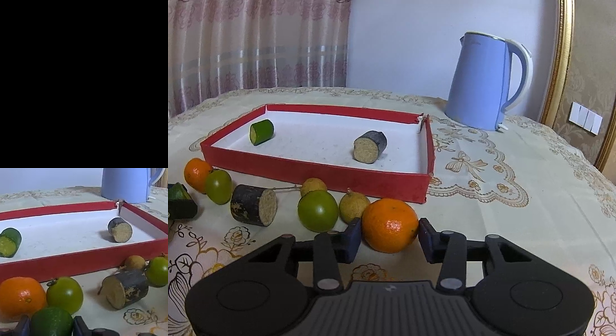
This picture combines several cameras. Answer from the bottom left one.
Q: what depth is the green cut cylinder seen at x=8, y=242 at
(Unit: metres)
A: 0.272m
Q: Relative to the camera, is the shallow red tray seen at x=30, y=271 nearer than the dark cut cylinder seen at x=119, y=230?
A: yes
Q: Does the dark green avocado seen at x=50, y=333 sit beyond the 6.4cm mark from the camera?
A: yes
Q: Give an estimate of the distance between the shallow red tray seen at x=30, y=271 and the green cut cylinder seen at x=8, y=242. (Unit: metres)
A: 0.076m
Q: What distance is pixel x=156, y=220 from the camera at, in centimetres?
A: 37.2cm
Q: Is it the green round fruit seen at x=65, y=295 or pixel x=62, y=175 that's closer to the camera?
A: the green round fruit seen at x=65, y=295
